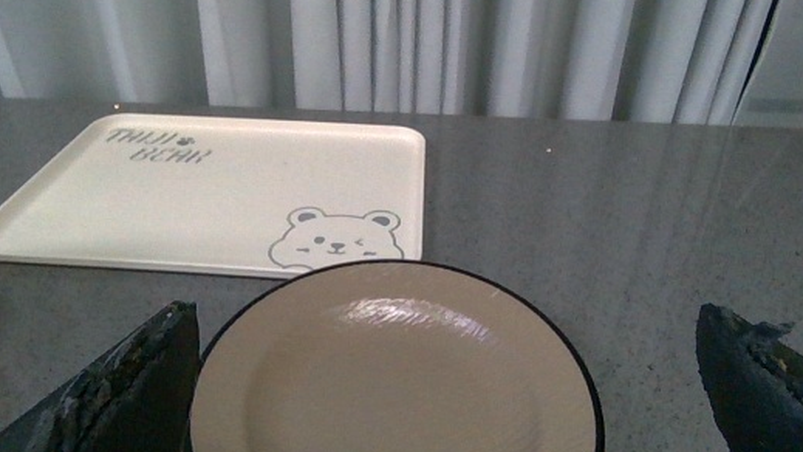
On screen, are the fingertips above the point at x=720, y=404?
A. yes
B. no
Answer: A.
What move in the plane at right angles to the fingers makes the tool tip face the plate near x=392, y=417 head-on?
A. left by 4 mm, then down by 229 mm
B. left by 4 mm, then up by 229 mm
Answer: A.
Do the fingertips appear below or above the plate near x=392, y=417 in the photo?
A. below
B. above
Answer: B.
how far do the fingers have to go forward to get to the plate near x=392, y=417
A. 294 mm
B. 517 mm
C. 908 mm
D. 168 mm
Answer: D.
